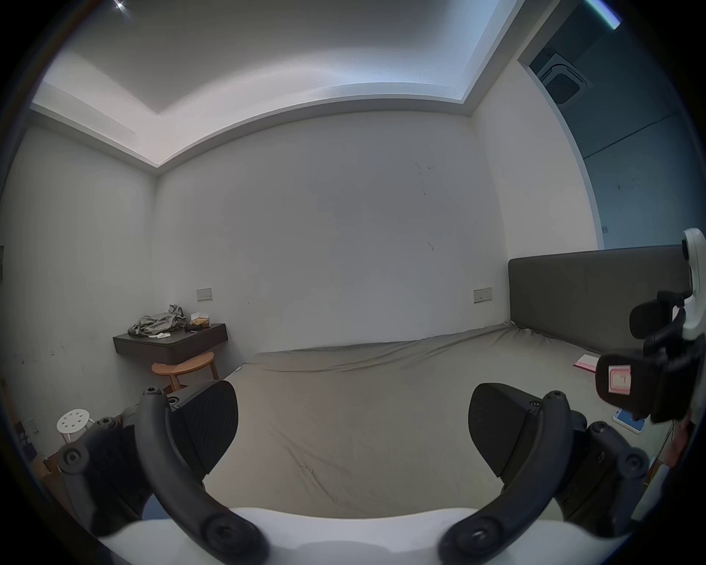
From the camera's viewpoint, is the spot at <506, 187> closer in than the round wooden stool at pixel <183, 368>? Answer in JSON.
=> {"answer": false}
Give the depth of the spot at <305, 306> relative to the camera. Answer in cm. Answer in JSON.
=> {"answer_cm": 143.1}
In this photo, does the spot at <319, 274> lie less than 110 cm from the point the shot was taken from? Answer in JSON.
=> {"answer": false}
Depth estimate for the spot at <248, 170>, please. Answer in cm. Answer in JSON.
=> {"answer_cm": 141.0}
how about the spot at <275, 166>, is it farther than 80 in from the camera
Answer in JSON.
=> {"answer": false}
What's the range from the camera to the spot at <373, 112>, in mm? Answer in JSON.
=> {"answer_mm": 1361}
